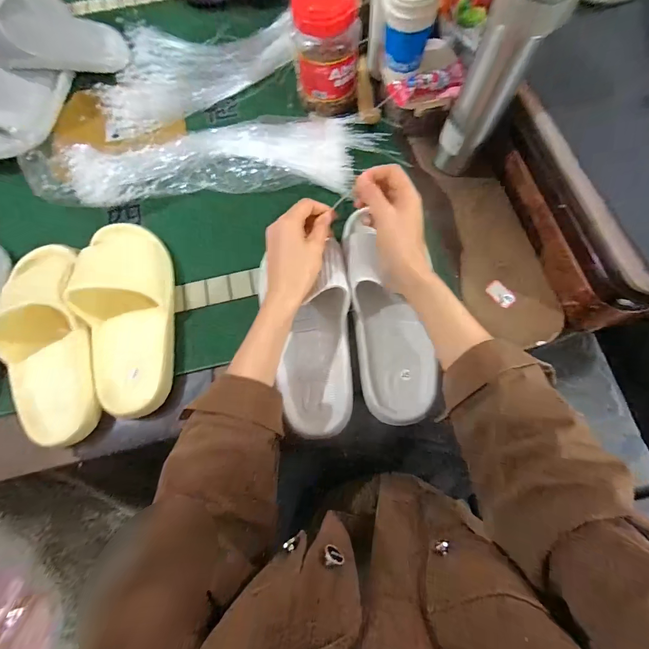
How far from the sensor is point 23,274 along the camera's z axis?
44.2 cm

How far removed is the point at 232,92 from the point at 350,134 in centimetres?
23.7

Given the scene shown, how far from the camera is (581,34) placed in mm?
485

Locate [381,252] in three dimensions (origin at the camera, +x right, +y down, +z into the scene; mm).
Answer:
(62, -77, 357)

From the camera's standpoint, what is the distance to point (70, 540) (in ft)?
1.763

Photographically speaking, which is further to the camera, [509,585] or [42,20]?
[42,20]

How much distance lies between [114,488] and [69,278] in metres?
0.384

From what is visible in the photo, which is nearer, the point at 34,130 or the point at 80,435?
the point at 80,435

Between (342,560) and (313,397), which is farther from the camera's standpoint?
(313,397)

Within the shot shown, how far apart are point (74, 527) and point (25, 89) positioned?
707 mm

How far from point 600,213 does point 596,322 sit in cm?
14.5

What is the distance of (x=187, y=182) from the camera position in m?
0.502

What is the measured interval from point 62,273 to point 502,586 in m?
0.548

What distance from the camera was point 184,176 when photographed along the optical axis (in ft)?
1.646

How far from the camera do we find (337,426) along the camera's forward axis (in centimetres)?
37.0

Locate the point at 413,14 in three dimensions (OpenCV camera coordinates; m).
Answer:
(0.116, -0.400, 0.431)

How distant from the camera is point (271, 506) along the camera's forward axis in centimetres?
30.6

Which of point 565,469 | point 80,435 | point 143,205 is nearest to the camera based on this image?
point 565,469

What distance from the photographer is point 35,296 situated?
41.6 cm

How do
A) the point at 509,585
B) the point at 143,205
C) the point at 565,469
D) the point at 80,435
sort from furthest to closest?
the point at 143,205
the point at 80,435
the point at 565,469
the point at 509,585

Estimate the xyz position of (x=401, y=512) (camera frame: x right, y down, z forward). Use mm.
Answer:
(77, 187, 324)

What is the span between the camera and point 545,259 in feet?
1.430

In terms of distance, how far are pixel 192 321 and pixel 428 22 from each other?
49.5cm
